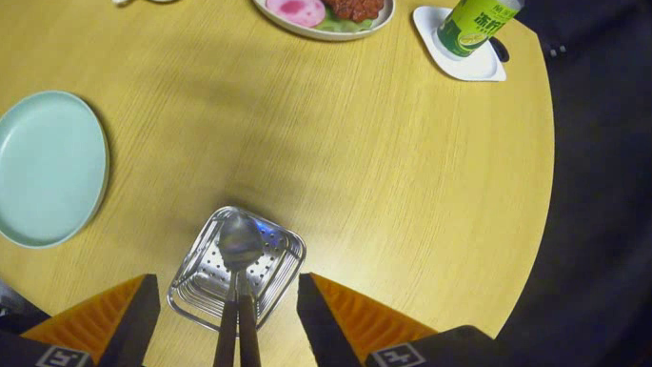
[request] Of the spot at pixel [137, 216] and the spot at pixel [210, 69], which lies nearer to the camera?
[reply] spot at pixel [137, 216]
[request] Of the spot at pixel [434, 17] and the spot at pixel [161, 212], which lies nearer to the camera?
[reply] spot at pixel [161, 212]
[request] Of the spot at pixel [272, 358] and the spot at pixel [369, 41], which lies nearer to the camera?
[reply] spot at pixel [272, 358]
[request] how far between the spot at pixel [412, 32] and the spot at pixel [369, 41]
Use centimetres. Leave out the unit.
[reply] 7.8
